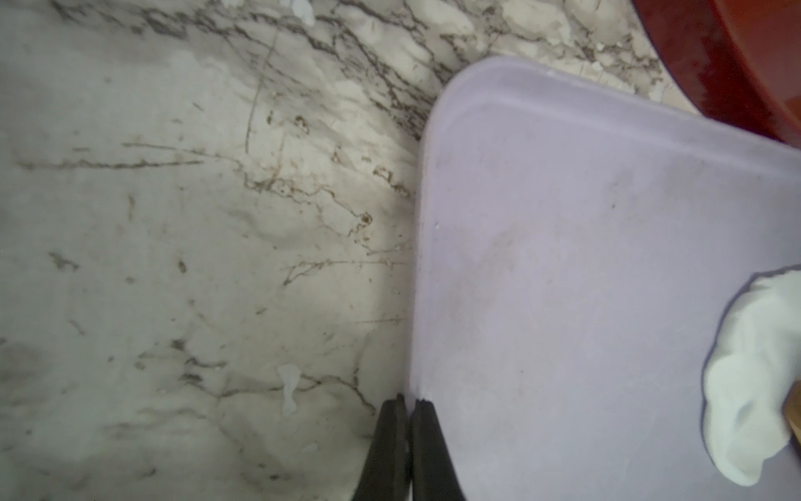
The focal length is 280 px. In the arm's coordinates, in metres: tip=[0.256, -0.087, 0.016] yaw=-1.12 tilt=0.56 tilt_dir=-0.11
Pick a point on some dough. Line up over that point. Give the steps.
Dough: pixel (735, 381)
Spot straight below the gripper: (400, 407)
Error right in the image ≈ 0.180 m
Error up in the image ≈ -0.012 m, ignoring height (the point only appears above the landing spot because of the viewpoint)
Image right, in the arm's axes = (cos(yaw), sin(yaw)) = (cos(-1.12), sin(-1.12)) = (0.436, -0.900)
Image up, in the arm's axes = (-sin(yaw), cos(yaw)) = (0.900, 0.436)
Move = error right × image right + error up × image up = 0.180 × (0.436, -0.900) + (-0.012) × (0.900, 0.436) = (0.068, -0.167) m
Target = tip + move = (0.256, -0.087) + (0.068, -0.167) = (0.324, -0.254) m
Distance to move = √(0.068² + (-0.167)²) = 0.180 m
Lined up to begin with (within 0.02 m)? 0.180 ≥ 0.02, so no
